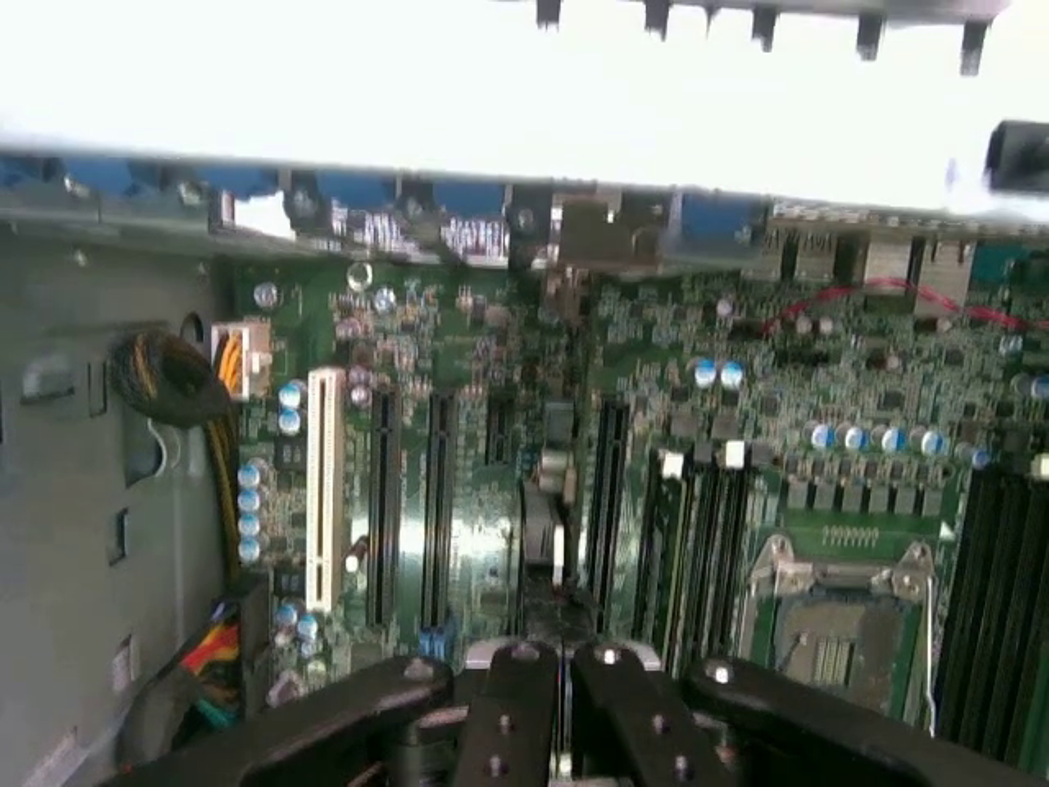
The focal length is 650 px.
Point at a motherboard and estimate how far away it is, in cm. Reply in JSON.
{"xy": [756, 446], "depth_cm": 22.4}
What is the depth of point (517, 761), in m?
0.076
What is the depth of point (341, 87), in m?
0.076
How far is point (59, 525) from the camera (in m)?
0.155
